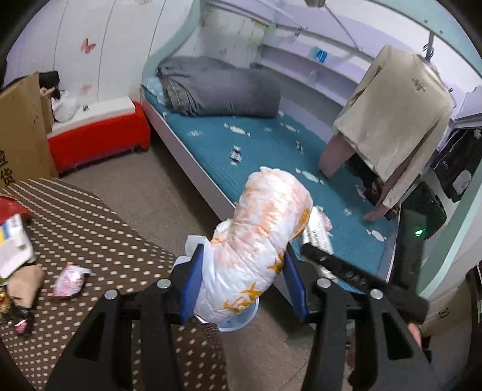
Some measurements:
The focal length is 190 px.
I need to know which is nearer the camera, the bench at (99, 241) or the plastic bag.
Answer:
The plastic bag
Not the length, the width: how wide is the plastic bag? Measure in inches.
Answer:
About 1.9 in
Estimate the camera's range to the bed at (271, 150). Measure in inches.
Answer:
About 40.4 in
